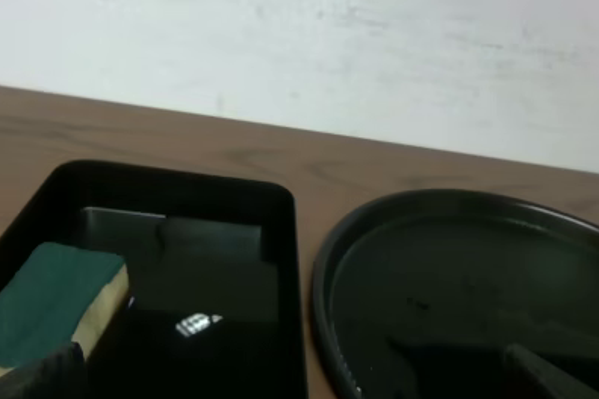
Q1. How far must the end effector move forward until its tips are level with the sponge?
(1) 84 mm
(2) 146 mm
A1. (2)

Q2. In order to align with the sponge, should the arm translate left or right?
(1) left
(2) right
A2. (1)

